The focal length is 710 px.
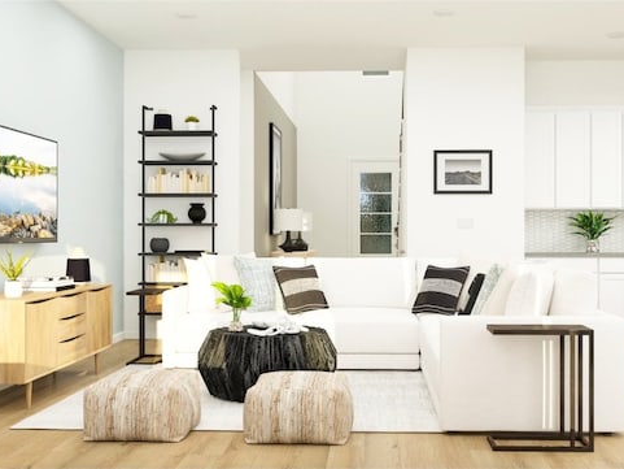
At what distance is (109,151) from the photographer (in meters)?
6.82

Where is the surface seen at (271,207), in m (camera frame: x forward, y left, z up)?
(9.34, 0.53, 0.36)

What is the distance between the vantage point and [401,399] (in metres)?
4.27

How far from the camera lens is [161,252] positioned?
691 centimetres

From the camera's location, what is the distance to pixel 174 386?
3.53 m

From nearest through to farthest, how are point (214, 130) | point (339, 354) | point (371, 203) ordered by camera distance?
point (339, 354) → point (214, 130) → point (371, 203)

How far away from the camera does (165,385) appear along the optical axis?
11.6ft

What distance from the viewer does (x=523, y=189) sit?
706 centimetres

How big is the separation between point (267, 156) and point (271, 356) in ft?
17.5

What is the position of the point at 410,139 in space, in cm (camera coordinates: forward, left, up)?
(708, -99, 95)

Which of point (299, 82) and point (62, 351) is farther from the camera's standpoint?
point (299, 82)

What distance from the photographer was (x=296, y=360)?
13.5 feet

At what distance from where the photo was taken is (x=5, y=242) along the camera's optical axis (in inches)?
189

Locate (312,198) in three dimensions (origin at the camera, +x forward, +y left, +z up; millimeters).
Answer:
(11872, -3, 610)

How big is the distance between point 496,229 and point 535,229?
2.95 feet

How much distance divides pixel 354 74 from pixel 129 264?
6092mm

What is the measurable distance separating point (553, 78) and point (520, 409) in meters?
5.17

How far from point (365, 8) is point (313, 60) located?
170 centimetres

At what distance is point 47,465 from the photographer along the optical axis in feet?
10.4

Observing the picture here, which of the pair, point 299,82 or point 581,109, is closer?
point 581,109

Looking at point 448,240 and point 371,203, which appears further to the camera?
point 371,203

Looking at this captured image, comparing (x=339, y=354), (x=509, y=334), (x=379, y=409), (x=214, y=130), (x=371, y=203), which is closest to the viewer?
(x=509, y=334)

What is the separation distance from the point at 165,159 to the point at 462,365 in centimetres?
445
